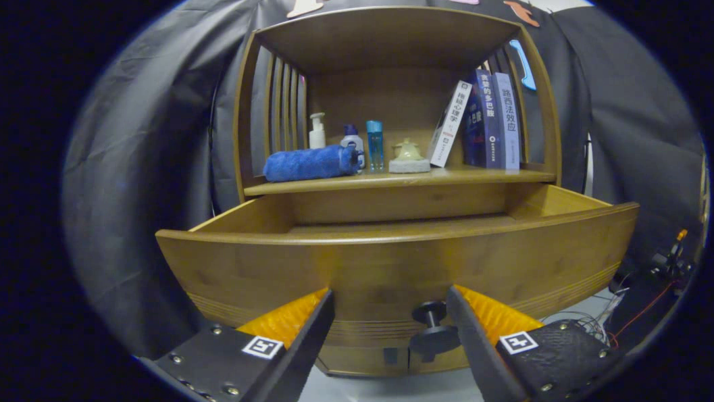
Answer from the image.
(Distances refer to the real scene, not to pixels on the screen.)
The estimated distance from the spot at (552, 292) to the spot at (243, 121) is 501 mm.
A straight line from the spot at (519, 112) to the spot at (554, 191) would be 219 mm long.
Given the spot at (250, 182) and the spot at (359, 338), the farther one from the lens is the spot at (250, 182).
